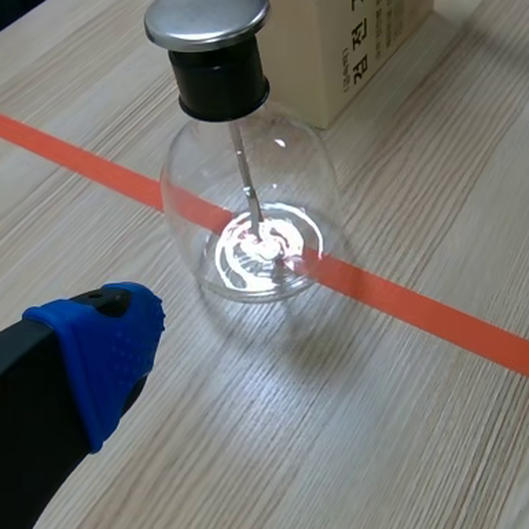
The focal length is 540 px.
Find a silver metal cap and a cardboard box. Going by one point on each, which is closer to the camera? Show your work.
Silver metal cap: pixel (206, 15), depth ≈ 20.7 cm
Cardboard box: pixel (349, 2), depth ≈ 34.5 cm
Compare the depths: 20.7 < 34.5
Closer: silver metal cap
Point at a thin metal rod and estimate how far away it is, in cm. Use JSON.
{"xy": [234, 125], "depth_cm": 23.6}
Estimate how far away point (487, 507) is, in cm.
24.4
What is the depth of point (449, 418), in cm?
26.7
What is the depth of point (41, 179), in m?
0.385
